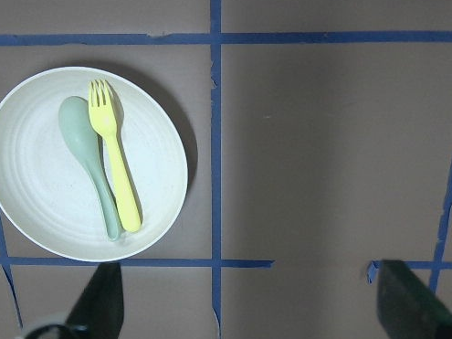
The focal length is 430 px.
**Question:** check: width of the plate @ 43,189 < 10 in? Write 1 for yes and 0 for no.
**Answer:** 1

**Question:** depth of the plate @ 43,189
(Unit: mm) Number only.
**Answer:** 444

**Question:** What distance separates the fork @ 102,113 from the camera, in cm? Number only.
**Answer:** 40.2

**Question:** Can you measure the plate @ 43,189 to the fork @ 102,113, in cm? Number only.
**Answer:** 11.2

